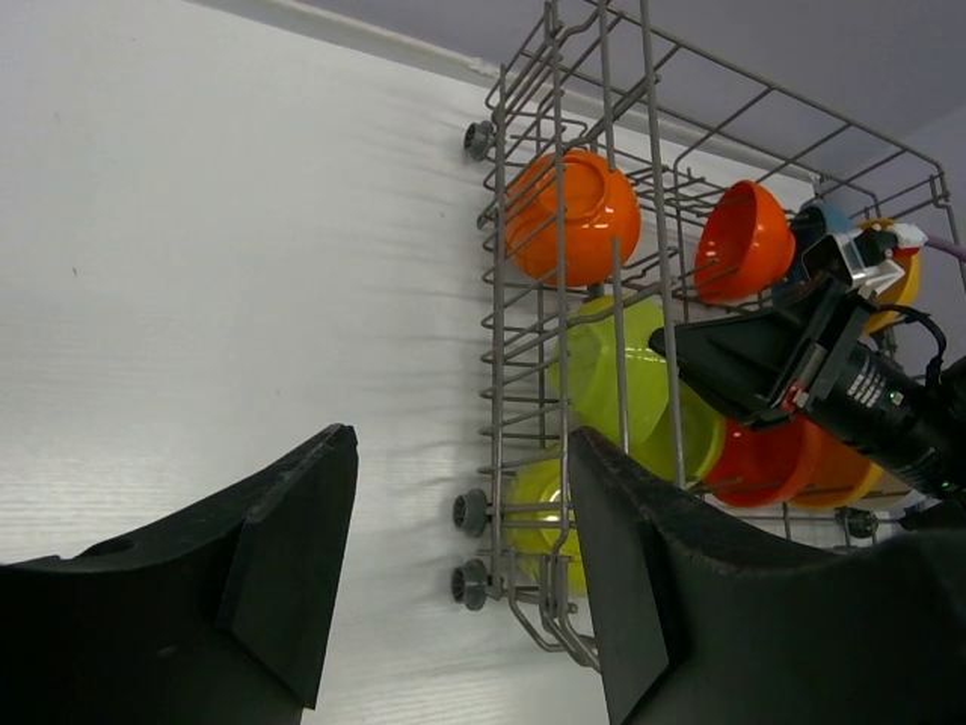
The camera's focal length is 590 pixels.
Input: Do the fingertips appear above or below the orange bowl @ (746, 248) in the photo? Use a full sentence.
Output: The fingertips appear below the orange bowl @ (746, 248) in the photo.
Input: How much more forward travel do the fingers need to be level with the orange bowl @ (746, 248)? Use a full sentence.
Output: The axial distance from the jaws to the orange bowl @ (746, 248) is 323mm.
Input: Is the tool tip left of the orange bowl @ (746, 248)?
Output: yes
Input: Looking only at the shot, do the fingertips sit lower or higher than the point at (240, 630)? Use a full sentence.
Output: The fingertips are higher in the shot.
